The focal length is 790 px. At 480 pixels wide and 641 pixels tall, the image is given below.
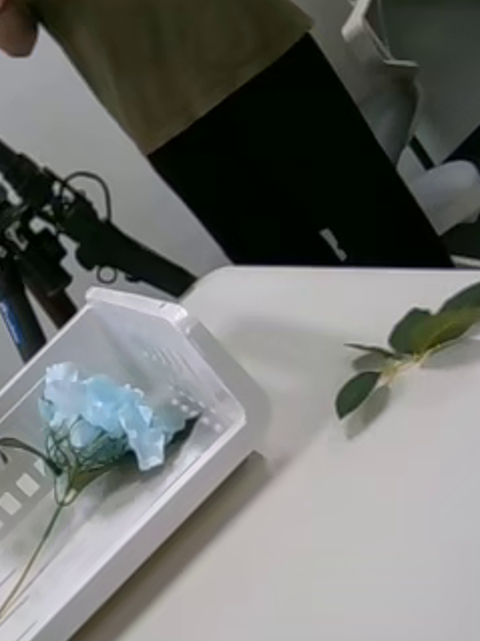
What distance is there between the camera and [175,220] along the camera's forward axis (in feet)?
7.55

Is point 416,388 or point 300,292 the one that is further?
point 300,292

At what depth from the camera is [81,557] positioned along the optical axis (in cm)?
59.7

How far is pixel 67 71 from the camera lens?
6.947 feet

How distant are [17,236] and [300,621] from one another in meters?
0.69

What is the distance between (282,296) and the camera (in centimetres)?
76.8

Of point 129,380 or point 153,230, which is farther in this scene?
point 153,230

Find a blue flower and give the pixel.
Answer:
[101,416]

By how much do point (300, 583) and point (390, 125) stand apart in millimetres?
1585

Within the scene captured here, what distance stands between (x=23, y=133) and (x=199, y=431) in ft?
5.48

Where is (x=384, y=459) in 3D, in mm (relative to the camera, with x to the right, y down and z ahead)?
(85, 83, 475)

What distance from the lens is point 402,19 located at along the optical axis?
97.11 inches

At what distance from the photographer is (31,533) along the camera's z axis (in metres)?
0.69

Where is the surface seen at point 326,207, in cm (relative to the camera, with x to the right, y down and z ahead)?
(14.3, -18.8, 140.6)

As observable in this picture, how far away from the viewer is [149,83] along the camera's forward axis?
1.34 meters

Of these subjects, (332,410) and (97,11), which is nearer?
(332,410)

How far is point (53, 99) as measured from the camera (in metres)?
2.12

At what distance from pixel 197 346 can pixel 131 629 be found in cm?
19.3
